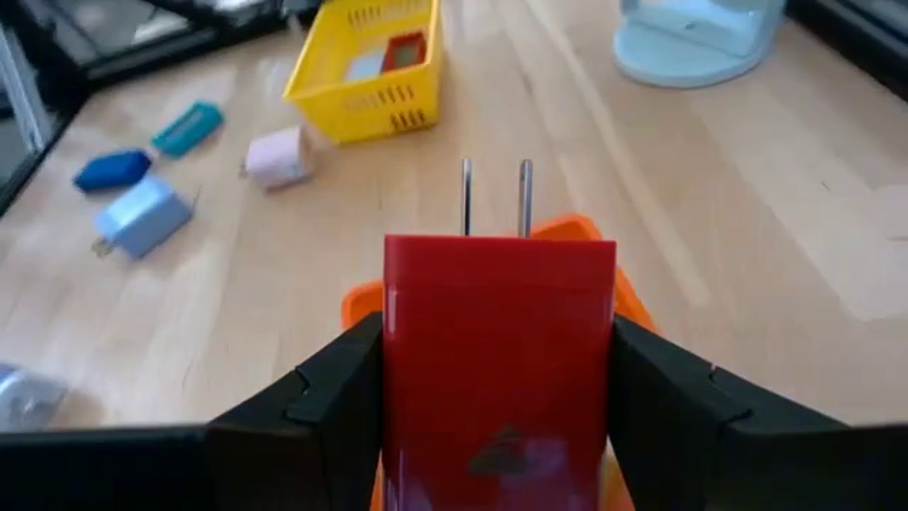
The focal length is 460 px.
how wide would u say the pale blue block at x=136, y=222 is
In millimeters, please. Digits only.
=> 58
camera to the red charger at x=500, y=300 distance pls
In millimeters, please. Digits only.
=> 83
